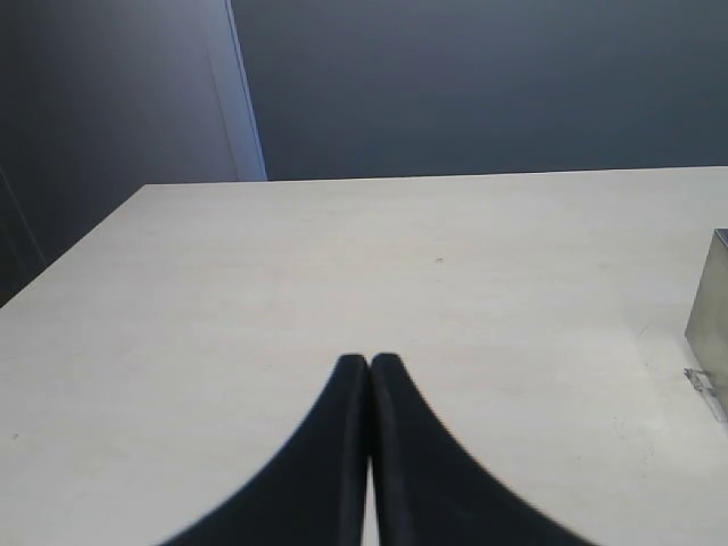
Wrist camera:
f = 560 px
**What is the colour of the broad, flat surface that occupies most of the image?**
Off-white.

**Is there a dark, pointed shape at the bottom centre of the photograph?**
Yes, there is.

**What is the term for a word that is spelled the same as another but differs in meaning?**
Such a word is called a homograph.

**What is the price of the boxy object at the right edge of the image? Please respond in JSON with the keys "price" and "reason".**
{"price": null, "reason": "The price cannot be determined from the photograph."}

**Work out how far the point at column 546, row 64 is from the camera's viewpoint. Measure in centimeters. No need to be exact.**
roughly 91cm

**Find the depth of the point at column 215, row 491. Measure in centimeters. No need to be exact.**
roughly 33cm

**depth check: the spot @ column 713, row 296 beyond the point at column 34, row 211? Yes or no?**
no

